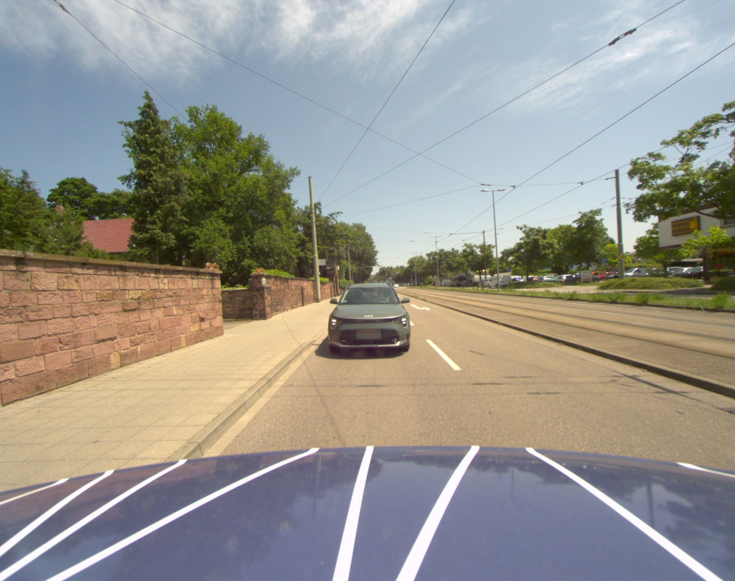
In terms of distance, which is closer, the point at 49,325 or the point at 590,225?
the point at 49,325

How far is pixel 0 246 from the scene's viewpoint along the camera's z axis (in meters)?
29.3

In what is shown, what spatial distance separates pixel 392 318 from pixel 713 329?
8865 mm

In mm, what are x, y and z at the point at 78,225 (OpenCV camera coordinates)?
(-20525, -4628, 22411)

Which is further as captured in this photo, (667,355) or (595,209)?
(595,209)

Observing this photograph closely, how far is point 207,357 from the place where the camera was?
6.99 metres

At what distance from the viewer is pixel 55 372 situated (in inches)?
179

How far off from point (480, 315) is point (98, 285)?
43.9 ft

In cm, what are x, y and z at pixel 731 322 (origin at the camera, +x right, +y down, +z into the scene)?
(1075, 94, 910)

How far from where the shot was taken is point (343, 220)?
7832cm

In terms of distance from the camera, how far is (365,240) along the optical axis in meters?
79.0

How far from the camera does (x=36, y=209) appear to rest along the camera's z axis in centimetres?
2751

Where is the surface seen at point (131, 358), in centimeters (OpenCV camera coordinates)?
(-446, 129, 595)

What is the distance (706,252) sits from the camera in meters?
28.3

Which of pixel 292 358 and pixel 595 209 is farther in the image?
pixel 595 209

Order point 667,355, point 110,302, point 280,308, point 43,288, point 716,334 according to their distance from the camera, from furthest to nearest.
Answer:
point 280,308, point 716,334, point 667,355, point 110,302, point 43,288

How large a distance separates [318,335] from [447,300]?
57.7 ft

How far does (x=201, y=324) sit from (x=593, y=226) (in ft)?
156

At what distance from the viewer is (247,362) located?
6.40m

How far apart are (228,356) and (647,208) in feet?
82.7

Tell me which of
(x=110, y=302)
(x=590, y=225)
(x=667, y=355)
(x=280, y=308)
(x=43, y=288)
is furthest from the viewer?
(x=590, y=225)

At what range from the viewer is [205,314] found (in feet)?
28.3

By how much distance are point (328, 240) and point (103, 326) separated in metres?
35.0
